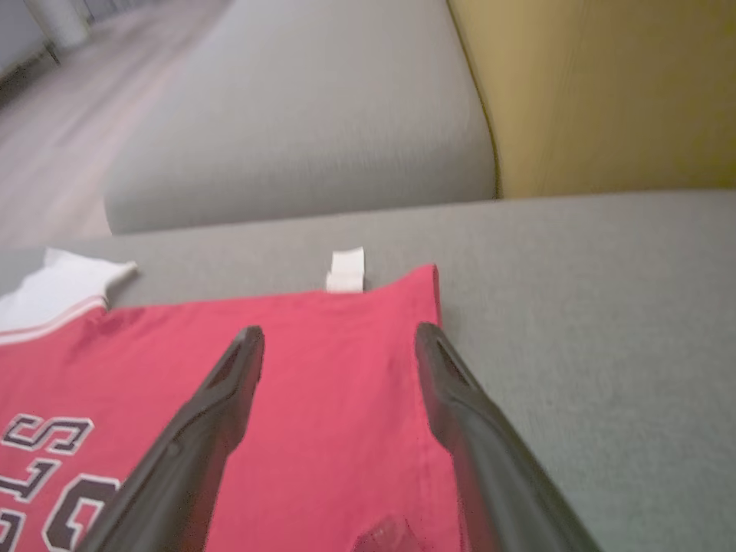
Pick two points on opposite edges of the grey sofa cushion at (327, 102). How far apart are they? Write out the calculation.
Actual size ≈ 50.8 cm
Edge pixels: (144, 119), (474, 89)
Apparent size = √((474 - 144)² + (119 - 89)²) = 331 px
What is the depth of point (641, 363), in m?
0.201
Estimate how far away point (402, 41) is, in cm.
58.9
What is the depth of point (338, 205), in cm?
47.7
